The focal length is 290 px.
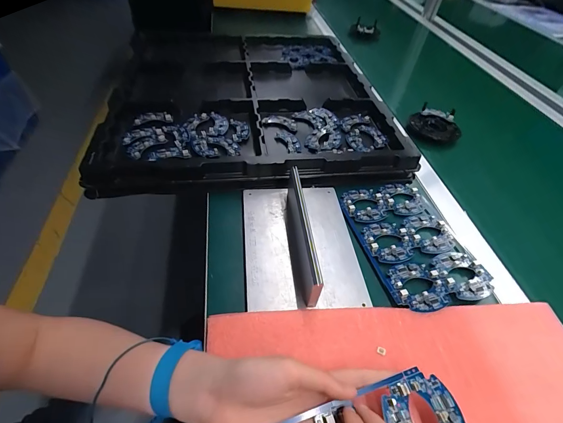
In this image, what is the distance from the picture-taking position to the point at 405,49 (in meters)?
1.31

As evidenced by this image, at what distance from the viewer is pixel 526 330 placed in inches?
12.69

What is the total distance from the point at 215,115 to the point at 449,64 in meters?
1.23

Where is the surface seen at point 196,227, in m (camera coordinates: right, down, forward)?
(-0.136, 0.026, 0.471)

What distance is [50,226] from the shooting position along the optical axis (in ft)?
4.31

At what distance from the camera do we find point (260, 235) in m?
0.39

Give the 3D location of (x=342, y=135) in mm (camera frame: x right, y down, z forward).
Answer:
(110, -136, 528)

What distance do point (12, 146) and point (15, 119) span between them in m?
0.14

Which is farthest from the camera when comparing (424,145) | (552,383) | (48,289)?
(424,145)

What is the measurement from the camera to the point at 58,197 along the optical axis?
1348mm

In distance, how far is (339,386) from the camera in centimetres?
23.1

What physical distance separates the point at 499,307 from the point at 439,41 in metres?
1.31

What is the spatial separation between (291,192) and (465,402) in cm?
31.0

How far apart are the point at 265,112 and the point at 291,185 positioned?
17.9cm

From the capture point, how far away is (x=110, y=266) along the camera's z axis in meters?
0.49

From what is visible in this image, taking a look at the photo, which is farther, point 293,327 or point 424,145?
point 424,145

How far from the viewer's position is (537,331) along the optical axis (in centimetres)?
32.2

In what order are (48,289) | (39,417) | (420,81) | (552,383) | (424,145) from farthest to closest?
(420,81) → (424,145) → (48,289) → (39,417) → (552,383)

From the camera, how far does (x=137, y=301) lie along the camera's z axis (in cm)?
52.8

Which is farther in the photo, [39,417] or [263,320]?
[39,417]

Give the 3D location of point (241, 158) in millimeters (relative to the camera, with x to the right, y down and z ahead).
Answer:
(-59, -76, 427)

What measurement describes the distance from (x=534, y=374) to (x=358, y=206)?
26.2 centimetres

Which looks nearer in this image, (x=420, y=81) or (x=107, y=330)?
(x=107, y=330)
